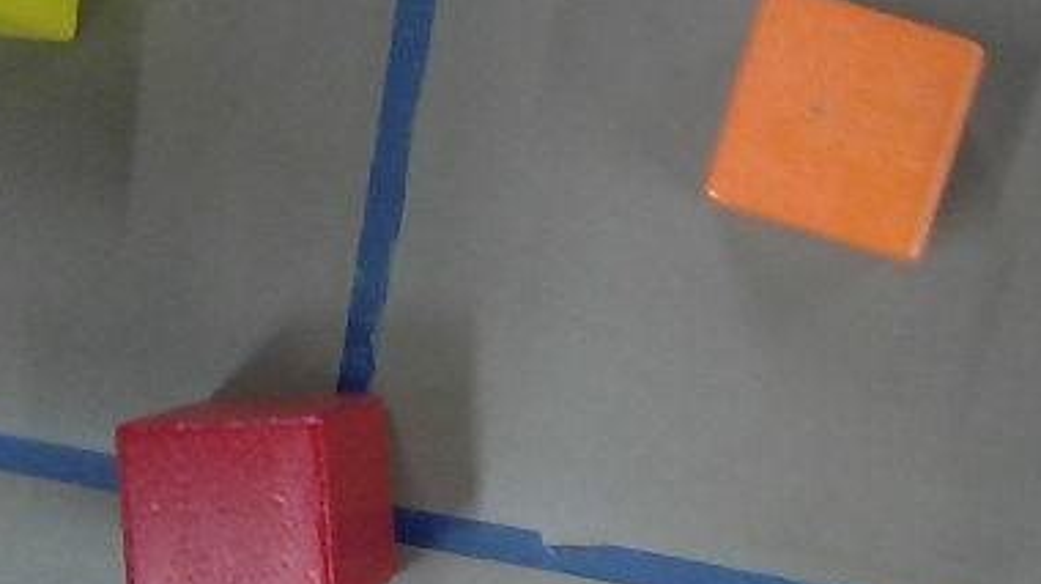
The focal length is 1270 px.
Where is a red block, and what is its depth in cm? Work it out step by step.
Pixel: (256, 500)
Edge pixels: (123, 525), (391, 509)
Size in the image = √((391 − 123)² + (525 − 509)²) = 268 px
Physical size ≈ 6.4 cm
Distance from the camera = focal length × physical size ÷ size in the image = 1270 × 6.4 ÷ 268 = 30.3 cm
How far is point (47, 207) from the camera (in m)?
0.333
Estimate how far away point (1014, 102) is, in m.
0.316
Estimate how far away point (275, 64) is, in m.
0.326
